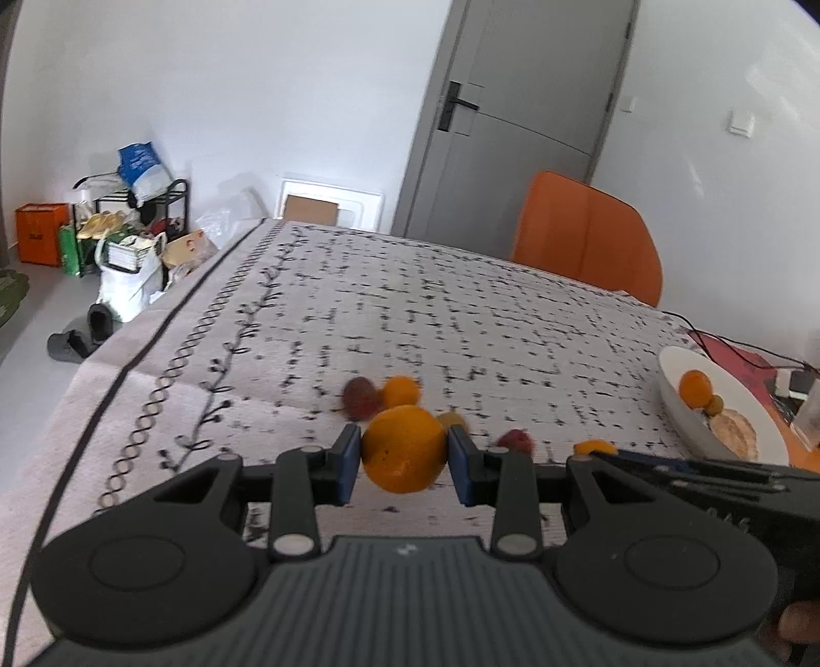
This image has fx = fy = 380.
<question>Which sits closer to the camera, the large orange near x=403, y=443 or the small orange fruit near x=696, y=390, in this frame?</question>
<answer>The large orange is closer to the camera.</answer>
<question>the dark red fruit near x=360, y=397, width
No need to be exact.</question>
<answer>Somewhere near 2 cm.</answer>
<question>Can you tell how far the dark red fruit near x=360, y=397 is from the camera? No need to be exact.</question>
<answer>It's roughly 22 cm from the lens.</answer>
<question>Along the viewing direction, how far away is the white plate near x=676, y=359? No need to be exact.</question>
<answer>It's roughly 36 cm from the lens.</answer>
